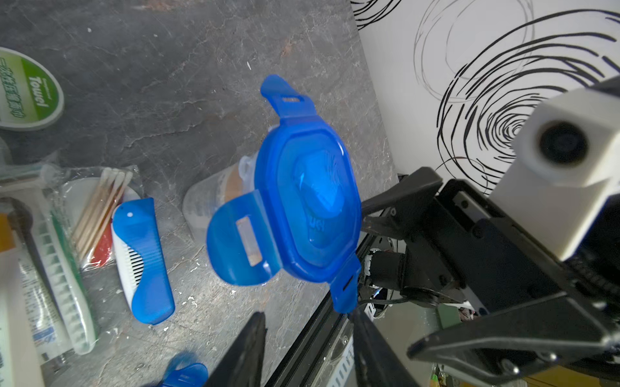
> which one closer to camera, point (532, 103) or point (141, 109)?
point (141, 109)
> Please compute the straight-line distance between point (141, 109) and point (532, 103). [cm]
62.1 centimetres
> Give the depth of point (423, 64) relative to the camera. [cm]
48.3 centimetres
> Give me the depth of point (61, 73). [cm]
15.6 centimetres
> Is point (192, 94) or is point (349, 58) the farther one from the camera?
point (349, 58)
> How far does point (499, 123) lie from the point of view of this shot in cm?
45.2 centimetres
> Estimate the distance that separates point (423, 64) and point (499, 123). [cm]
19.6 centimetres
